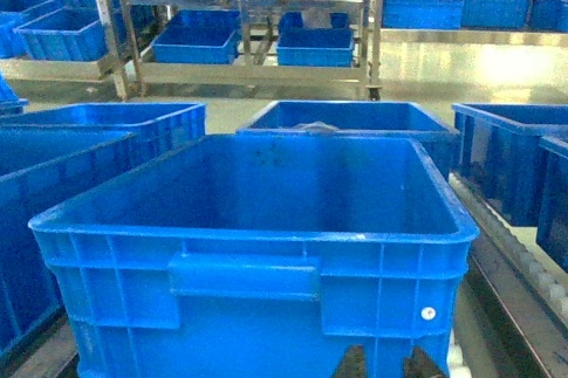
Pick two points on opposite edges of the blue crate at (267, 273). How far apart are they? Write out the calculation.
Actual size: about 29.8 cm
Endpoints: (46, 265), (461, 281)
Size in the image = sqrt((461 - 46)^2 + (281 - 265)^2) = 415 px
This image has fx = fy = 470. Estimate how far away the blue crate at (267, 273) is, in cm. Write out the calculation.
Distance from the camera = focal length * actual size / size in the image = 470 * 29.8 / 415 = 33.7 cm
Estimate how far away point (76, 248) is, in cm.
32.6
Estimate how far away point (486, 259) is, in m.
0.650
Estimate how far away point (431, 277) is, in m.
0.319
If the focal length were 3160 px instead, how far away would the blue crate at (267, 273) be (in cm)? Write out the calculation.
Distance from the camera = focal length * actual size / size in the image = 3160 * 29.8 / 415 = 226.9 cm
